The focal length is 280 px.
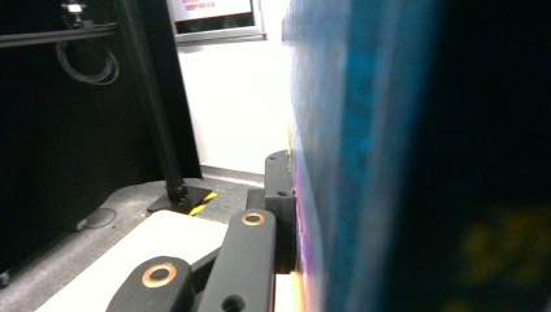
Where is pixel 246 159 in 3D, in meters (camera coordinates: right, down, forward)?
(-0.187, 0.022, 1.873)

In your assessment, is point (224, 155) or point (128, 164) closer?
point (128, 164)

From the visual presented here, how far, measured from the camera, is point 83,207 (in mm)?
1557

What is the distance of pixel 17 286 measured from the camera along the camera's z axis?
1329 mm

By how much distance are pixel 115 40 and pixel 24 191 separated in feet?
2.717

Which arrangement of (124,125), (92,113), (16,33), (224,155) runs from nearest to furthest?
(16,33) < (92,113) < (124,125) < (224,155)

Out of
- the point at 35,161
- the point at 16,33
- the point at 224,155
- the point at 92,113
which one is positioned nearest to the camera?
the point at 16,33

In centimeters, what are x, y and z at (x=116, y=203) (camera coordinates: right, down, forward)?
(-105.2, 31.6, 186.7)

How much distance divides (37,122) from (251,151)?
42.76 inches

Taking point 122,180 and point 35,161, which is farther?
point 122,180

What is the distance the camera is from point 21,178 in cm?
124.3

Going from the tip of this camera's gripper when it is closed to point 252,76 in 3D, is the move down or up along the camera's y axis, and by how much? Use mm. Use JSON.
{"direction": "up", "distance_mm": 454}

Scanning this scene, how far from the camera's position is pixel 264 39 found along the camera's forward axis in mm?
1462

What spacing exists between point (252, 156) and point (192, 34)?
2.631 ft

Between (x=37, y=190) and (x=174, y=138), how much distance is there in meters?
0.685

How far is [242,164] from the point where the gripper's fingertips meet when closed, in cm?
180.9

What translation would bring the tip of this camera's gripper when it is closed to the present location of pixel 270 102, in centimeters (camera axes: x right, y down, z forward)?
(-3.0, -31.3, 149.3)

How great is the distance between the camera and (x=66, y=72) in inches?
52.00

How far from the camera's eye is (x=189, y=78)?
5.775 ft

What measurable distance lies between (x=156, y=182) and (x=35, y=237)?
71.7cm

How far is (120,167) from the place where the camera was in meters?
1.707

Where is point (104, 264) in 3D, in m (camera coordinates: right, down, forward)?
(-0.352, 0.225, 0.580)

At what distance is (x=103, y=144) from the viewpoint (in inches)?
62.23

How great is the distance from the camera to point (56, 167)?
1376mm

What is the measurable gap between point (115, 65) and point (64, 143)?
0.465 metres

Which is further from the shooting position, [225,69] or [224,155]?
[224,155]
